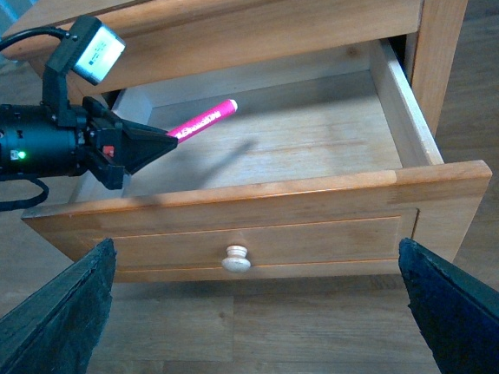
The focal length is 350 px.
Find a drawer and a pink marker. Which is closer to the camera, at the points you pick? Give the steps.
Drawer: pixel (311, 213), depth ≈ 26.0 cm
Pink marker: pixel (226, 108), depth ≈ 35.4 cm
Compare the depths: 26.0 < 35.4
Closer: drawer
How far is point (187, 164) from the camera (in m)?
0.450
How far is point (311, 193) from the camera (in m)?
0.241
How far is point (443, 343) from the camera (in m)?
0.081
